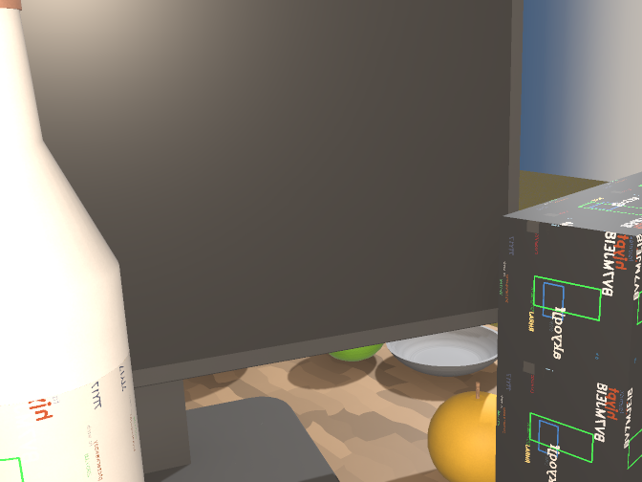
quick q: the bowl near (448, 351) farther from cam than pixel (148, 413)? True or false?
True.
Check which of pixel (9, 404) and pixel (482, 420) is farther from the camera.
Pixel (482, 420).
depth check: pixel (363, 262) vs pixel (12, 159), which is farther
Pixel (363, 262).
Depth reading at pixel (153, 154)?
42.7 centimetres.
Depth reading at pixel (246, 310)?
46.5 centimetres.
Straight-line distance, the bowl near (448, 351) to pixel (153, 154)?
34.4 centimetres.
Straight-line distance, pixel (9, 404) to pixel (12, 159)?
8.6 centimetres.
